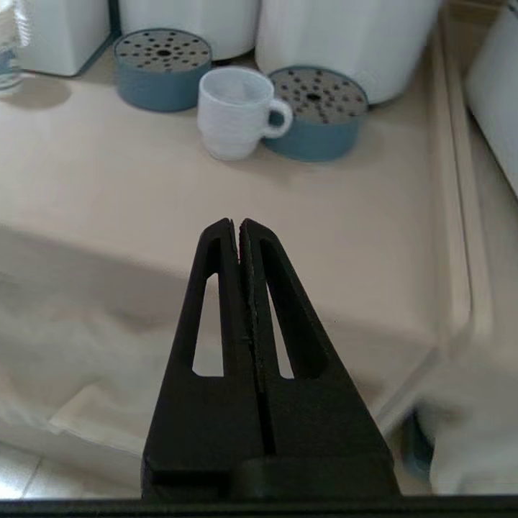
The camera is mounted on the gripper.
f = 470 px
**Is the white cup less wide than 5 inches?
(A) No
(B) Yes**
B

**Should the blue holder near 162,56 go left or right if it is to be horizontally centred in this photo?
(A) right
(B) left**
A

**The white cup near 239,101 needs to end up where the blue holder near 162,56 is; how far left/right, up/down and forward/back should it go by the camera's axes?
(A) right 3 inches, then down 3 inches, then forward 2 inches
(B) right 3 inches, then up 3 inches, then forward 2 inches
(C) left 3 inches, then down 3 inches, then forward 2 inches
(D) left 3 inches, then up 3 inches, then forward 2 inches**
D

